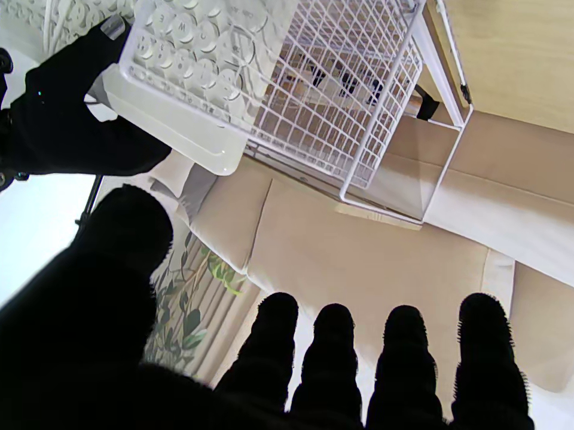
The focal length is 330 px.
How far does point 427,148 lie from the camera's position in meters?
0.436

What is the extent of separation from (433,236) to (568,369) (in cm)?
19.9

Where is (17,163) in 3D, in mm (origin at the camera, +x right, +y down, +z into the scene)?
(-199, -38, 244)

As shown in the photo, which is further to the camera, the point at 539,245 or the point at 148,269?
the point at 539,245

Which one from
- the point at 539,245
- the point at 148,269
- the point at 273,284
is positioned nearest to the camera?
the point at 148,269

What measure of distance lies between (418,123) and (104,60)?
381 millimetres

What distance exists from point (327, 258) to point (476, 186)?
225 millimetres

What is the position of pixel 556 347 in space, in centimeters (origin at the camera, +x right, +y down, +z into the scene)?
(29.6, 14.6, 34.6)

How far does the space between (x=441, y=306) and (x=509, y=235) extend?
0.119 m

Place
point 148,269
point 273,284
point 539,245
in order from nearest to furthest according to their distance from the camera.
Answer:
1. point 148,269
2. point 539,245
3. point 273,284

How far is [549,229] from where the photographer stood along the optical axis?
0.360 metres

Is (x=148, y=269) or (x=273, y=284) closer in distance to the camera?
(x=148, y=269)

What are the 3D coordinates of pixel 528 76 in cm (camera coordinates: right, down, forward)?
(22.0, -12.6, 29.1)

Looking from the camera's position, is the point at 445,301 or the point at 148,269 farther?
the point at 445,301

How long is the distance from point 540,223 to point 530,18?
0.237 m

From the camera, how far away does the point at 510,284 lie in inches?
15.01

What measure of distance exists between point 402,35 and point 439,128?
0.212 metres

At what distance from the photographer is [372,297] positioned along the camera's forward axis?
1.507 ft

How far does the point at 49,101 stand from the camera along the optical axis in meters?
0.204

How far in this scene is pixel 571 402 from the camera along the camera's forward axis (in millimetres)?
329

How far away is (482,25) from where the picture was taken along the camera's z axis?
25.4 cm

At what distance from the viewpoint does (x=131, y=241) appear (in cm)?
6.6

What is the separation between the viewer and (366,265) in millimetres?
472
